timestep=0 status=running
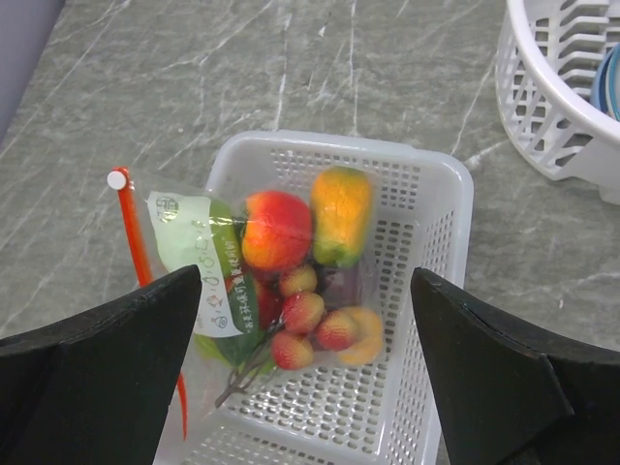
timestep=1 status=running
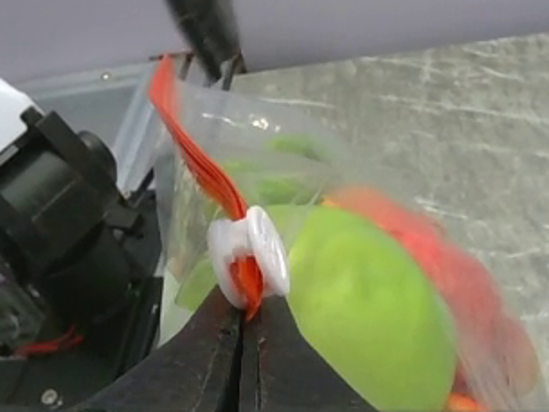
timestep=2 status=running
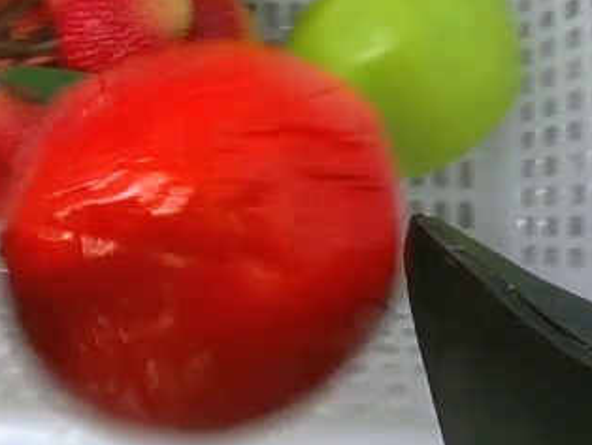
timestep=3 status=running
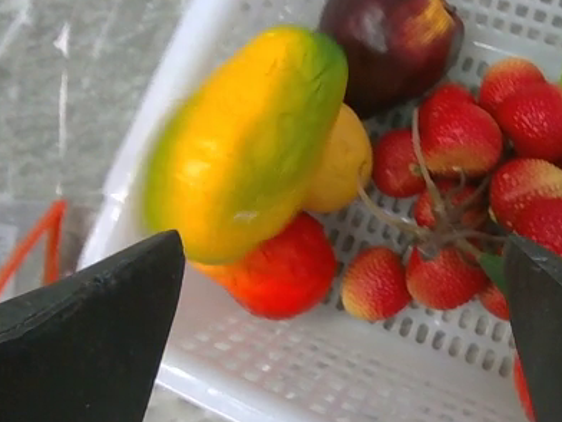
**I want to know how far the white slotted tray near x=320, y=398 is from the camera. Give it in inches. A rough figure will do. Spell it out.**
Nine inches.

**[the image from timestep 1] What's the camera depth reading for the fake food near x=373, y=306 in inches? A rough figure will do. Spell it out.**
Seven inches.

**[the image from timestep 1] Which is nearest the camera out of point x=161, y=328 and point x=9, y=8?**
Point x=161, y=328.

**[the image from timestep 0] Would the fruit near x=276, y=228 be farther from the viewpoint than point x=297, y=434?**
No.

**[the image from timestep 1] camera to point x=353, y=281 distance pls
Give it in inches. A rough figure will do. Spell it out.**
Seven inches.

